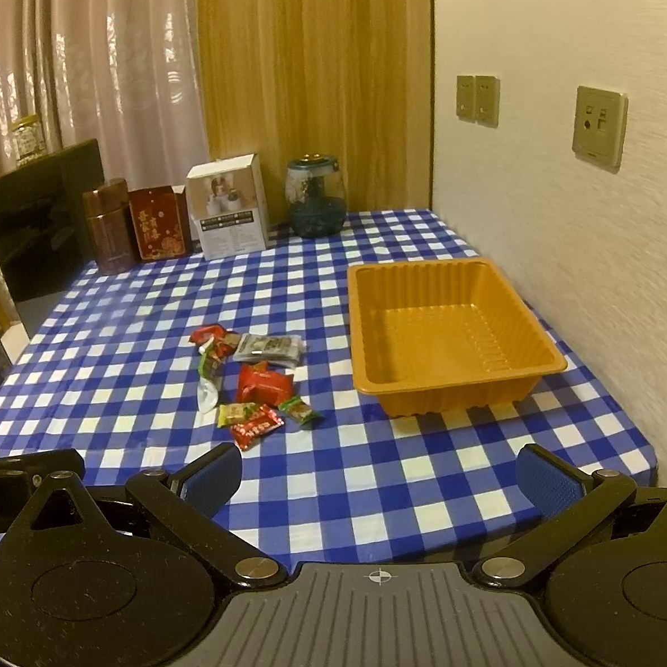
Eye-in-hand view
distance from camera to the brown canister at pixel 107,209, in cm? 71.8 centimeters.
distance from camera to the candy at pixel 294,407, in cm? 44.2 centimeters.
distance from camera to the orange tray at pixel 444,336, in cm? 56.1 centimeters.
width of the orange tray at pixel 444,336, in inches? 8.4 inches.
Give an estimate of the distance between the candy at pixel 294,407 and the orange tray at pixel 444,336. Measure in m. 0.228 meters.
